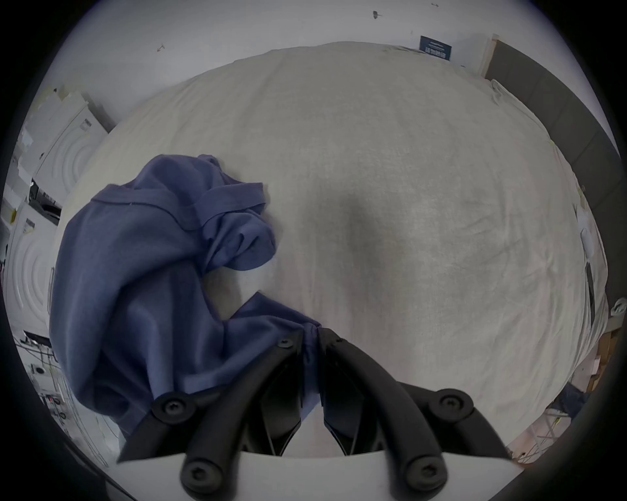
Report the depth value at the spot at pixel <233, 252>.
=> I'd say 125 millimetres.
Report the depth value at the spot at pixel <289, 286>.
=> I'd say 126 millimetres.
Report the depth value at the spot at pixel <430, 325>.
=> I'd say 110 millimetres.
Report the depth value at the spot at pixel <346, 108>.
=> I'd say 191 millimetres.
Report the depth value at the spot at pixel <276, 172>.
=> I'd say 159 millimetres.
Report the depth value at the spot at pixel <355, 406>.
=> I'd say 55 millimetres.
